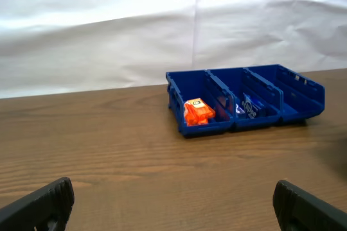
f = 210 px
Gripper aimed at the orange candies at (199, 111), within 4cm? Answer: nope
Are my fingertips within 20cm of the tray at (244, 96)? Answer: nope
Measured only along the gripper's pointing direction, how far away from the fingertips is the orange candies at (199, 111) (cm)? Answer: About 30cm, forward only.
